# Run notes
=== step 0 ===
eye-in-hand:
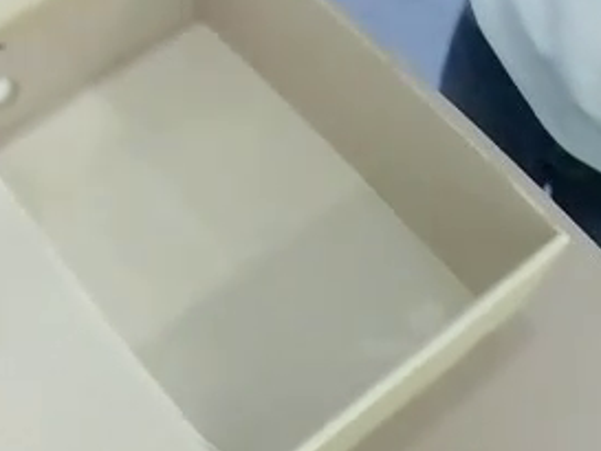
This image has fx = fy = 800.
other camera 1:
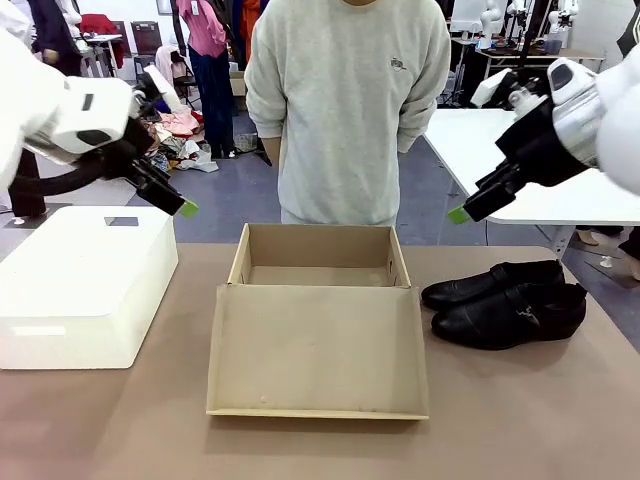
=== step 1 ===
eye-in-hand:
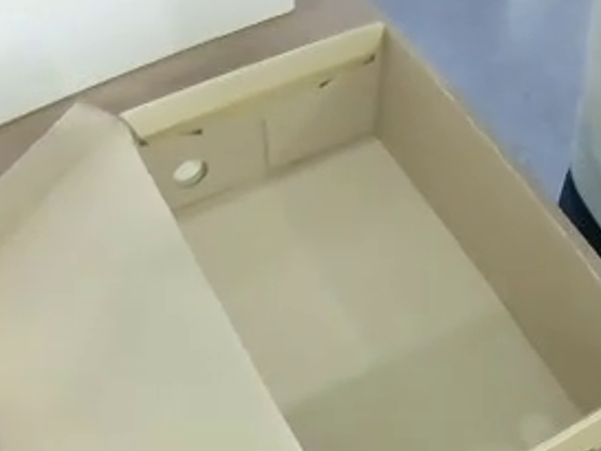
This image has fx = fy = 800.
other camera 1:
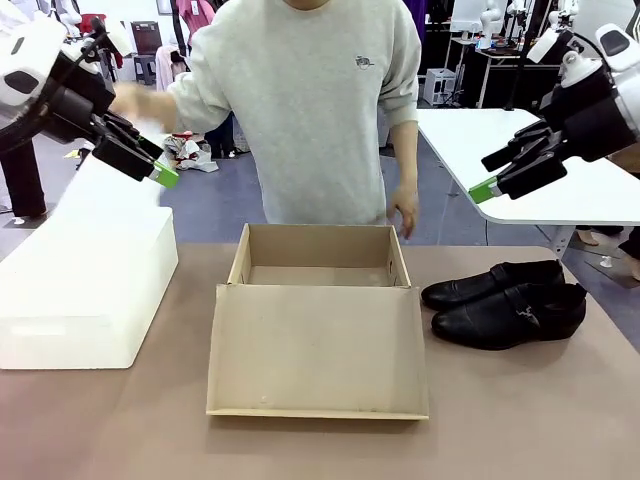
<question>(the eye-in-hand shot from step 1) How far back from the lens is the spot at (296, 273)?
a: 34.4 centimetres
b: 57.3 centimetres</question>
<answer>b</answer>
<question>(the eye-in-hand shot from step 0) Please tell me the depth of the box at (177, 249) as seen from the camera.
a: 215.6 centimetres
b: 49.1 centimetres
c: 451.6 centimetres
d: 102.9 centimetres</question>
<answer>b</answer>
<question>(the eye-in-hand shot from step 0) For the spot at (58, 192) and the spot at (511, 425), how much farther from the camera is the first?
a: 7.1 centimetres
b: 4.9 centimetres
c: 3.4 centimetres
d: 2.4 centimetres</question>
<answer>a</answer>
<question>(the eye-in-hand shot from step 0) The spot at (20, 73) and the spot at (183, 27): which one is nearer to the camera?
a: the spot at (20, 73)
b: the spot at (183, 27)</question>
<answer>a</answer>
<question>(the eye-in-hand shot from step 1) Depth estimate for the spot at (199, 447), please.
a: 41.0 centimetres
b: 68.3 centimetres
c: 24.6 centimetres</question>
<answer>a</answer>
